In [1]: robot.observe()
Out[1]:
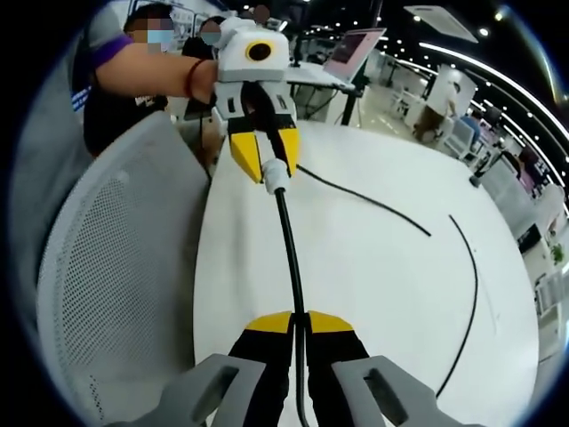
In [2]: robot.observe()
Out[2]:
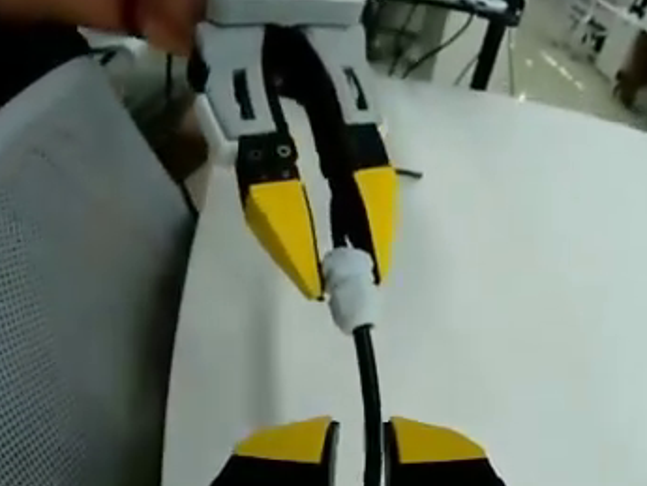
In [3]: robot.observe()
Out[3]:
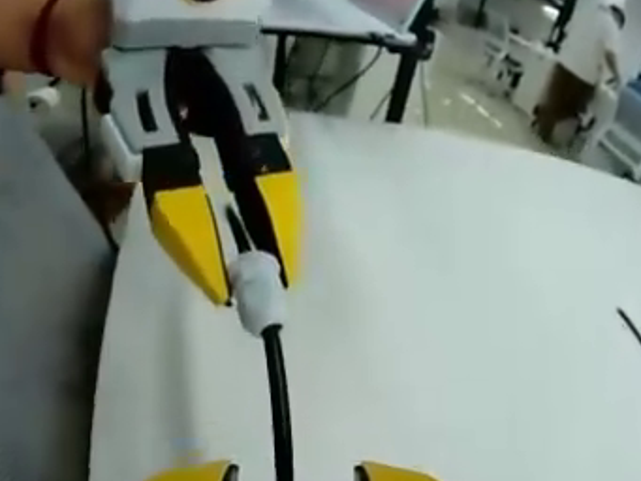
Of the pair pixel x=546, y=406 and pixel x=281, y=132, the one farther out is pixel x=546, y=406.
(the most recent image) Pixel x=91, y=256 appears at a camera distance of 29.2 cm.
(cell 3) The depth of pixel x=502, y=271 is 39.8 cm.
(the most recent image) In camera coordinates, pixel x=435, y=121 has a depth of 296.4 cm.
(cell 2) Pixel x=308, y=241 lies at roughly 13.8 cm from the camera.
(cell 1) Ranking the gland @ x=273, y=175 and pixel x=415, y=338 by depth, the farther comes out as pixel x=415, y=338.
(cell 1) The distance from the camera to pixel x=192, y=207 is 27.8 cm.
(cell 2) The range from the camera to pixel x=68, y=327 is 19.8 cm.
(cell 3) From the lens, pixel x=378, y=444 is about 23.4 cm away.
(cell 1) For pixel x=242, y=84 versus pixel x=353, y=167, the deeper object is pixel x=353, y=167.
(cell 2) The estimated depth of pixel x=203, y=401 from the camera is 23.0 cm.
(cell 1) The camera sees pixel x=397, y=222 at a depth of 32.2 cm.
